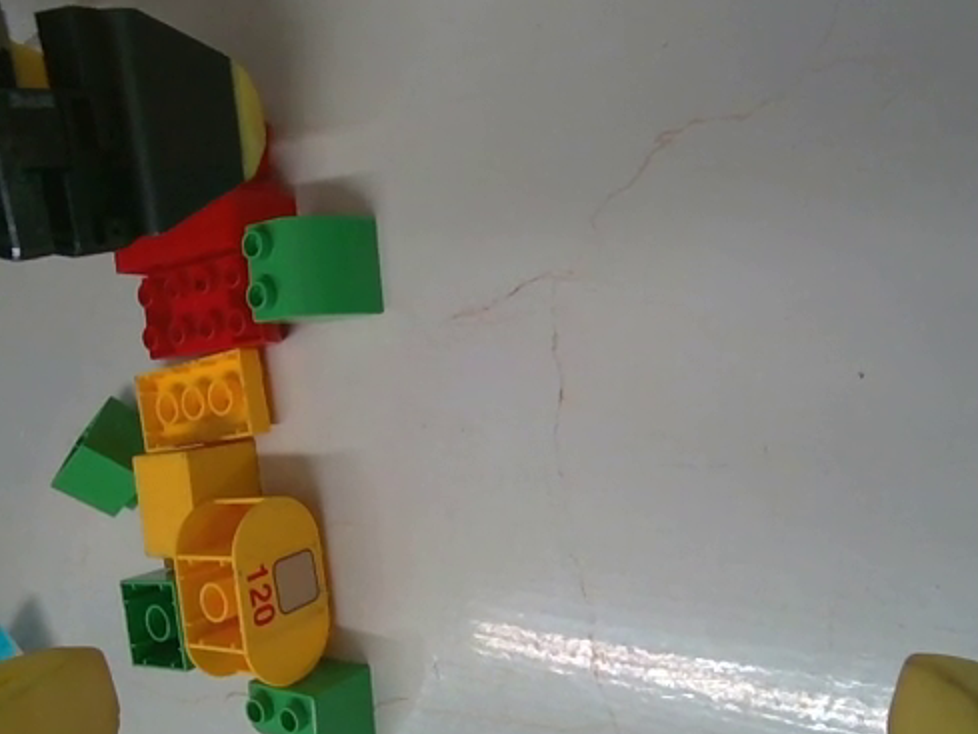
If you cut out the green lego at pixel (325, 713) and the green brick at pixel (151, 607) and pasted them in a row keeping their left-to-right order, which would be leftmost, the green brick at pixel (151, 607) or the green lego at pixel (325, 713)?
the green brick
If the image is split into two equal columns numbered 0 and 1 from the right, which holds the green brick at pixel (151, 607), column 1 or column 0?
column 1
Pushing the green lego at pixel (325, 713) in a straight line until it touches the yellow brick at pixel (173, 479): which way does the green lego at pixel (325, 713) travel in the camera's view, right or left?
left
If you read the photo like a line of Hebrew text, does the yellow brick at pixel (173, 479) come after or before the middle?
after
